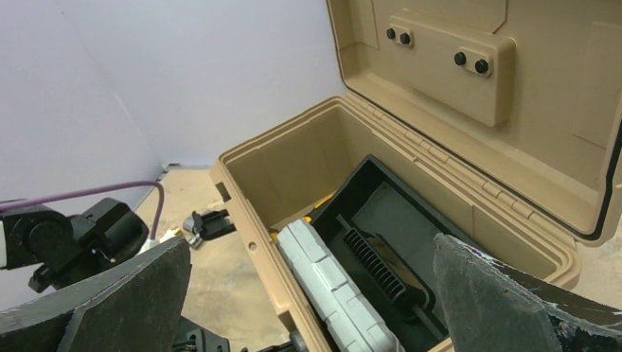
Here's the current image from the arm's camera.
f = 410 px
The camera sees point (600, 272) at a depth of 19.4 in.
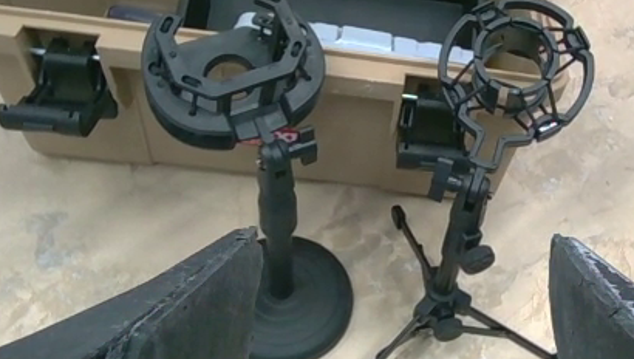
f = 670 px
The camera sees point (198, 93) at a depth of 14.9 in.
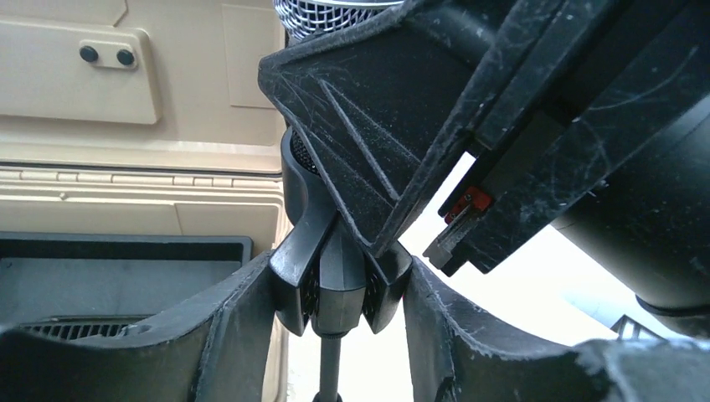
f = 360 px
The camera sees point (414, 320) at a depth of 4.5 in.
